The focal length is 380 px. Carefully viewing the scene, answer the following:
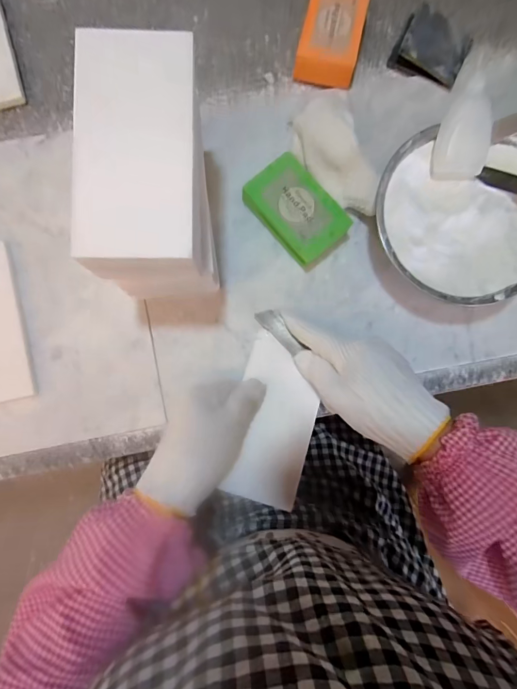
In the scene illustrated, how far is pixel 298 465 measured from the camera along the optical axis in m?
0.34

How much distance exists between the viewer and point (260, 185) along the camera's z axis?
1.165 feet

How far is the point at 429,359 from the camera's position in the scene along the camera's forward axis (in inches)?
15.15

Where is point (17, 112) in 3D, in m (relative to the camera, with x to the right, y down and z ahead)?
(-0.246, -0.237, 0.387)

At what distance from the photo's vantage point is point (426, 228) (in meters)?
0.34

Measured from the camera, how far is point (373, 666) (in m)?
0.16

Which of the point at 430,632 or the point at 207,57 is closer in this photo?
the point at 430,632

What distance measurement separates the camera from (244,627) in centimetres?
17.9

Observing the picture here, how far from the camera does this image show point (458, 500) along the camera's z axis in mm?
255

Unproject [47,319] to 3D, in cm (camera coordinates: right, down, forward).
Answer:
(-20.2, -2.4, 36.2)

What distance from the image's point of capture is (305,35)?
14.91 inches

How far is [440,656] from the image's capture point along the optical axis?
173 millimetres

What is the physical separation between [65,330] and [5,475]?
151mm

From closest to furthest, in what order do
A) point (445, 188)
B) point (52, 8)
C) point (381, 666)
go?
point (381, 666), point (445, 188), point (52, 8)

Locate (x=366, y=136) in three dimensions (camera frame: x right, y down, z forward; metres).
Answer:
(0.114, -0.218, 0.400)

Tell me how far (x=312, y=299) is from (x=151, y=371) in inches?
6.82

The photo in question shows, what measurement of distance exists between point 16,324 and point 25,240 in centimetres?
8.2

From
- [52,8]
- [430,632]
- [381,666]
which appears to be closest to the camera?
[381,666]

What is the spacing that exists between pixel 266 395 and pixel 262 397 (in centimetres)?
1.2

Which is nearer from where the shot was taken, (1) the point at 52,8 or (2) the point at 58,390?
(2) the point at 58,390

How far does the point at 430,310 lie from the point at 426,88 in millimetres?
236

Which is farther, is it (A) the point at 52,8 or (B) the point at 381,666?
(A) the point at 52,8

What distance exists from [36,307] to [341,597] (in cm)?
34.8
